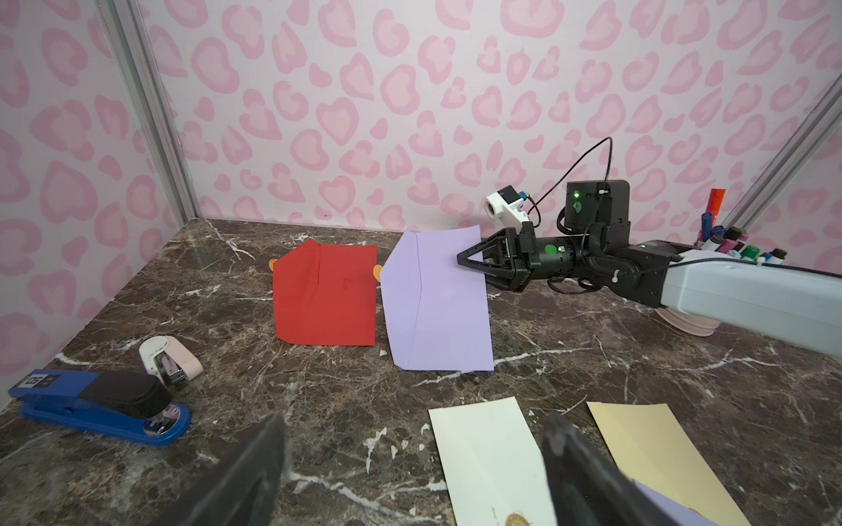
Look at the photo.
Is the lilac envelope at 434,293 within a radius of 20 inches around the gripper fingertips? Yes or no? yes
Tell me the sideways offset of the red envelope at 322,282 relative to the end effector. I need it in inches. 5 to the left
If we only count the gripper's forward direction, how far is the red envelope at 322,282 from the fingertips (inches)? Digits only. 13
